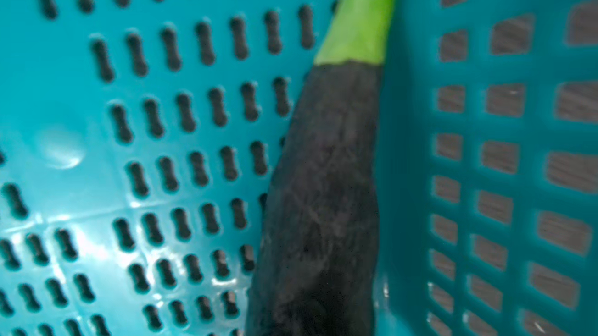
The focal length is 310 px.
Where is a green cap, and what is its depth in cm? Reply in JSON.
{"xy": [360, 24], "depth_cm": 7.5}
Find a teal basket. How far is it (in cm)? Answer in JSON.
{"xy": [88, 63], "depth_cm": 8.3}
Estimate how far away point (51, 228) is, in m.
0.096
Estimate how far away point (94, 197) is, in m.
0.094
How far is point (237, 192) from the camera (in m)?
0.097
